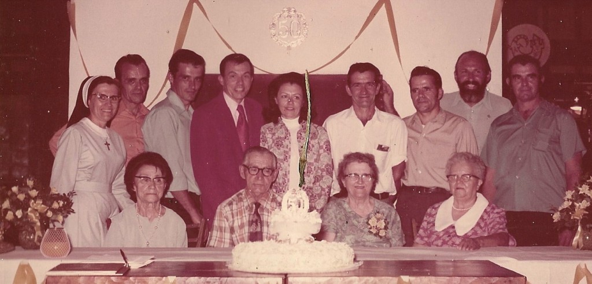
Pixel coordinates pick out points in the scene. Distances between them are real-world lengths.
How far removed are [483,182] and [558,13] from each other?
1553mm

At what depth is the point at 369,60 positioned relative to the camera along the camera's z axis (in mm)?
6004

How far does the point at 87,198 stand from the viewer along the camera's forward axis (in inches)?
223

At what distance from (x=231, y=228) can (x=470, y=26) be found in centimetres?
257

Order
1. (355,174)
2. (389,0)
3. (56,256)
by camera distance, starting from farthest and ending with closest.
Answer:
1. (389,0)
2. (355,174)
3. (56,256)

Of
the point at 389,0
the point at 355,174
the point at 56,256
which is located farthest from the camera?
the point at 389,0

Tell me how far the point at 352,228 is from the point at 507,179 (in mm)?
1675

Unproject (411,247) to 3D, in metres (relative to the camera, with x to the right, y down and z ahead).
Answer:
(0.72, 0.66, 4.58)

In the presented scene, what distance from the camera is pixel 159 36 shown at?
6035 mm

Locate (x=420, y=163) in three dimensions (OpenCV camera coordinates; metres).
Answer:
(1.00, 0.17, 5.92)

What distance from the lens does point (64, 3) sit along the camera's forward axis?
6.10m

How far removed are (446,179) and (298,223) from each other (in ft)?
8.40

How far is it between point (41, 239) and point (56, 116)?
5.81 ft

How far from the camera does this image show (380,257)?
162 inches

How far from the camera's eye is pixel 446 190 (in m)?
5.79

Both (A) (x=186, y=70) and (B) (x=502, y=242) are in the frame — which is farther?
(A) (x=186, y=70)

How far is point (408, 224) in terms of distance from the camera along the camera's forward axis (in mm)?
5852

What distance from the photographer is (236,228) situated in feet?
17.0

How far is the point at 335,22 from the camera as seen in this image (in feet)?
19.8

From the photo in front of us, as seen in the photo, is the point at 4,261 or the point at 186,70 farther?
the point at 186,70

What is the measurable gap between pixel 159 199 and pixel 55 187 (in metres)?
0.85

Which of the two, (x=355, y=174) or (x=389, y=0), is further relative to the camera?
(x=389, y=0)

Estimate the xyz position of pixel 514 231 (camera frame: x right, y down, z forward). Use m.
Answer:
(1.77, 0.72, 5.93)
